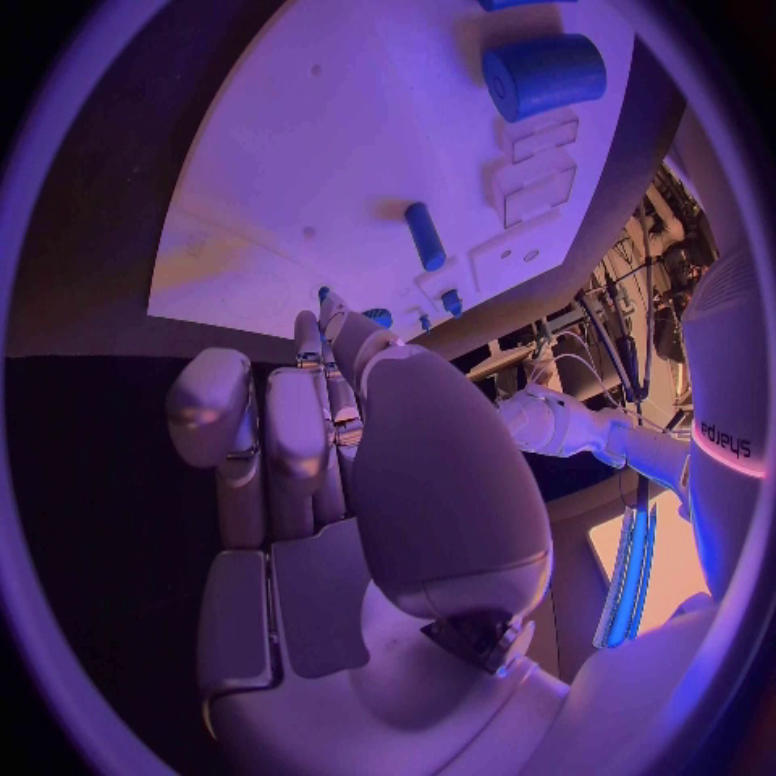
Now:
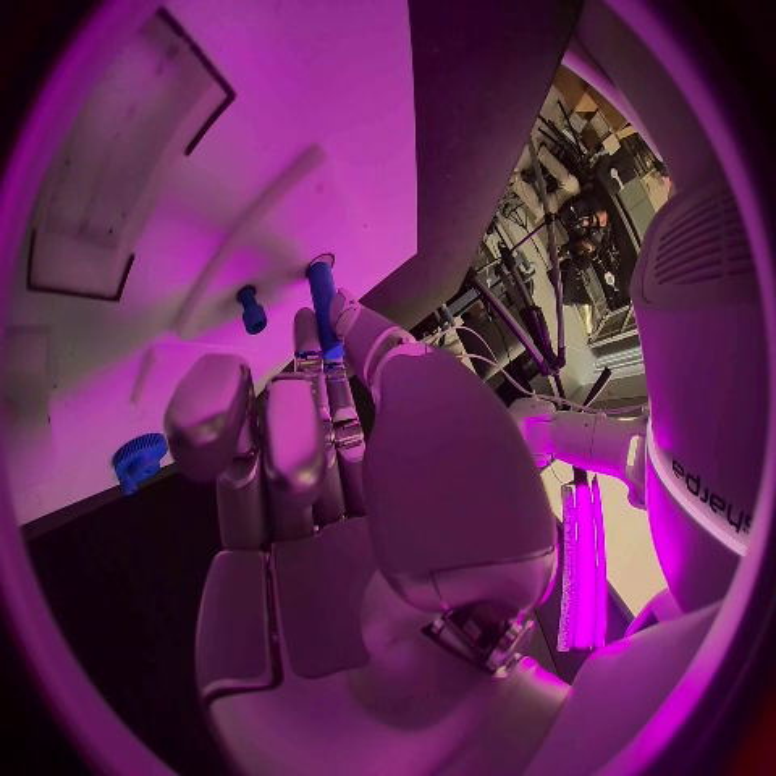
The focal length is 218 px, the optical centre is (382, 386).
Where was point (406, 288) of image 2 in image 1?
[543, 288]
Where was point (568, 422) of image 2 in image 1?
[642, 434]
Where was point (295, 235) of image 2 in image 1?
[533, 238]
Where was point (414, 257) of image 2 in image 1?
[558, 268]
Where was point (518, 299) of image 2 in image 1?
[616, 328]
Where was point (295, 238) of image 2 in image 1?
[532, 239]
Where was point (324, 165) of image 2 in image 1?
[555, 216]
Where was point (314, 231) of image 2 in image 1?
[538, 239]
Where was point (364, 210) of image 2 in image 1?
[555, 237]
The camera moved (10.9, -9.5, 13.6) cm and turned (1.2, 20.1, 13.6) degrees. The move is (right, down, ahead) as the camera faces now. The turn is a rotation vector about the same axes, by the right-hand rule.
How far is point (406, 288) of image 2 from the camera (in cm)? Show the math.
In image 1: (543, 288)
Lens distortion: too large to triangulate
Depth by eye ≈ 31.9 cm
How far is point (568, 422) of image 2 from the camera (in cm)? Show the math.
In image 1: (642, 434)
Lens distortion: too large to triangulate
Depth by eye ≈ 34.2 cm
